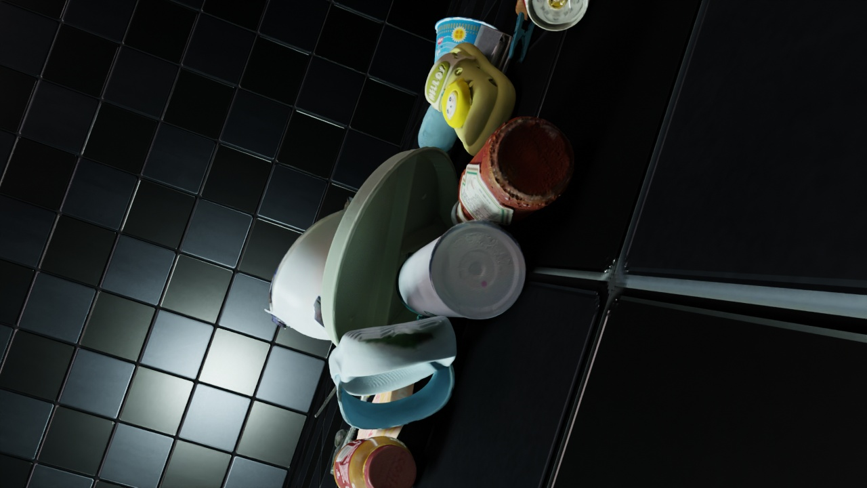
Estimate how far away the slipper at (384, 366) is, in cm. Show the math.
Edges: (329, 372), (453, 372)
Actual size parallel to the image plane ≈ 10.0 cm
Apparent size = 453 - 329 = 124 px
Focal length ≈ 620 px
Depth = focal length · actual size / apparent size = 620 · 10.0 / 124 = 50.0 cm
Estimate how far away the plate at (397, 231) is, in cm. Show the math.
Edges: (416, 149), (336, 344)
Actual size parallel to the image plane ≈ 21.4 cm
Apparent size = √((416 - 336)² + (344 - 149)²) = 211 px
Depth = focal length · actual size / apparent size = 620 · 21.4 / 211 = 62.9 cm
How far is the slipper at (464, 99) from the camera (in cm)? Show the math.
Edges: (436, 61), (500, 126)
Actual size parallel to the image plane ≈ 10.3 cm
Apparent size = √((500 - 436)² + (126 - 61)²) = 91 px
Depth = focal length · actual size / apparent size = 620 · 10.3 / 91 = 70.2 cm
